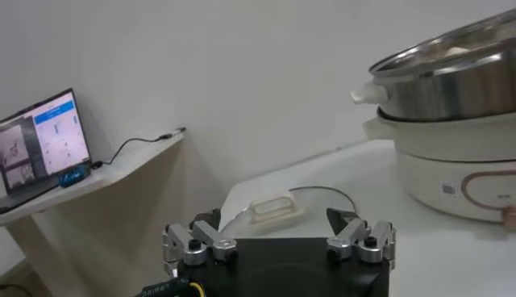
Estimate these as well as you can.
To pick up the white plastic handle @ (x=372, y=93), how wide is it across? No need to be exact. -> About 52 millimeters.
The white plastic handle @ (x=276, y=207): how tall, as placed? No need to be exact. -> About 56 millimeters.
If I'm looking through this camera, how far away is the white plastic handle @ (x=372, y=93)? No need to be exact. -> About 378 millimeters.
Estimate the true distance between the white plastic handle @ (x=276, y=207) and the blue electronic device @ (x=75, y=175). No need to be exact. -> About 437 millimeters.
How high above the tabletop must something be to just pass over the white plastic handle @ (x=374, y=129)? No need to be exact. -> About 142 millimeters.
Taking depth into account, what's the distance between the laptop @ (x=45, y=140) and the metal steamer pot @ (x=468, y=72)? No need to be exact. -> About 1037 millimeters.
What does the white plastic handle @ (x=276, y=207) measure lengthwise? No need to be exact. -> About 92 millimeters.
